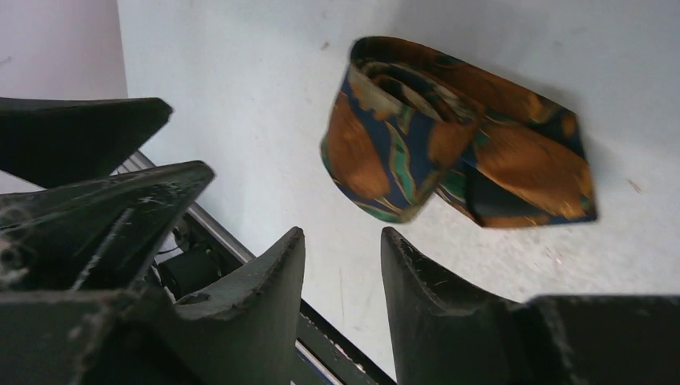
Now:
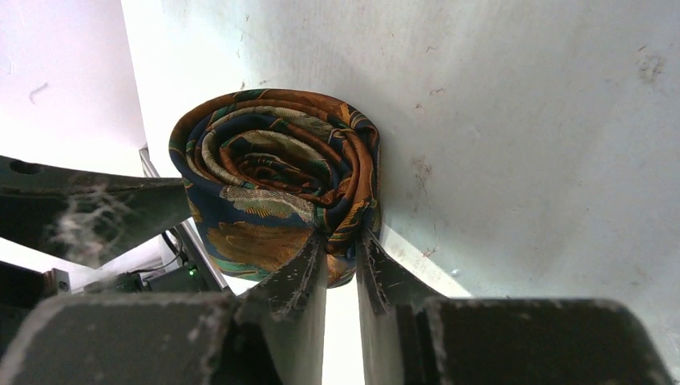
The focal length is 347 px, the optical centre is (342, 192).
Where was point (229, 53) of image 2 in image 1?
[309, 15]
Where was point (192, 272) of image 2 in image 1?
[207, 251]
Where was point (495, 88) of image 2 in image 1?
[638, 22]
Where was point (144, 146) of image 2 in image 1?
hidden
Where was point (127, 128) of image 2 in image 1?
hidden
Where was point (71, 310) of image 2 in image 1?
on the gripper
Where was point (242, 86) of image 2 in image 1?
[324, 45]
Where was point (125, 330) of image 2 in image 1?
on the gripper
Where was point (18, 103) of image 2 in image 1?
out of view
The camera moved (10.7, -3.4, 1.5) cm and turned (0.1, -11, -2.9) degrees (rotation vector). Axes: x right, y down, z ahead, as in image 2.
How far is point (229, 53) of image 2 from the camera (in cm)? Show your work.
In image 1: (309, 15)
Lens distortion: small
Without the rotation = (309, 15) rotated by (-0.1, 11, 2.9) degrees = (385, 16)
Shift in x = 385 − 229 = 156 px
Pixels from centre = 385 − 342 = 43 px
Depth = (focal length × move right − pixels from centre × move ahead) / shift = (347 × 10.7 − 43 × 1.5) / 156 = (3712.9 − 64.5) / 156 = 3648.4 / 156 = 23.4 cm
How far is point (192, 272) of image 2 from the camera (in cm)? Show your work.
In image 1: (207, 251)
Lens distortion: small
Without the rotation = (207, 251) rotated by (-0.1, 11, 2.9) degrees = (277, 244)
Shift in x = 277 − 192 = 85 px
Pixels from centre = 277 − 342 = -65 px
Depth = (focal length × move right − pixels from centre × move ahead) / shift = (347 × 10.7 − (-65) × 1.5) / 85 = (3712.9 − (-97.5)) / 85 = 3810.4 / 85 = 44.8 cm
